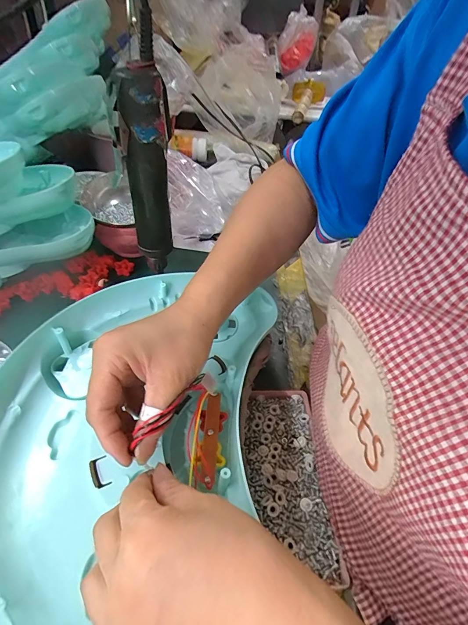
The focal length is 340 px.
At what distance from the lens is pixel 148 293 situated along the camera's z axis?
0.367 meters

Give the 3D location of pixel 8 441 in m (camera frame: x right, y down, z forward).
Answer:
(-0.168, 0.096, 0.253)

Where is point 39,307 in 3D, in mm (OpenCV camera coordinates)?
(-244, -7, 425)

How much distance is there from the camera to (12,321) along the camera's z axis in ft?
1.317

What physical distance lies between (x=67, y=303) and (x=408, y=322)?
0.401 m

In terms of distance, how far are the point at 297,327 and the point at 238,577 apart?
12.47 inches

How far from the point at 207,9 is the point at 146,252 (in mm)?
855

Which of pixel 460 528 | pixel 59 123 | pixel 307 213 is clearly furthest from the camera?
pixel 59 123

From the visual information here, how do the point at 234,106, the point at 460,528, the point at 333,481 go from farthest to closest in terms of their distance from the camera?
the point at 234,106 → the point at 333,481 → the point at 460,528

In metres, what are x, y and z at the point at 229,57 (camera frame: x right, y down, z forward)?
(-0.011, -0.621, 0.826)

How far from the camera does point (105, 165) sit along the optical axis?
0.694m

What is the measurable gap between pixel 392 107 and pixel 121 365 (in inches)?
9.91

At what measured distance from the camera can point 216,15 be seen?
889 millimetres

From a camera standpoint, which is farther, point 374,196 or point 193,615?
point 374,196

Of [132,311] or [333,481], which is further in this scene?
[132,311]

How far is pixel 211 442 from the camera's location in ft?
0.908

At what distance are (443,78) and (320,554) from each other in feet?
1.058

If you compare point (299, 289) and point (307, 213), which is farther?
point (299, 289)

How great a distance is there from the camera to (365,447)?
21.3cm

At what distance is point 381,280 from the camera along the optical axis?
0.187 meters

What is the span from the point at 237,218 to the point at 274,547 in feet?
0.828

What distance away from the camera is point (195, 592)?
0.143 m

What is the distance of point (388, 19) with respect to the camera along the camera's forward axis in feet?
4.794
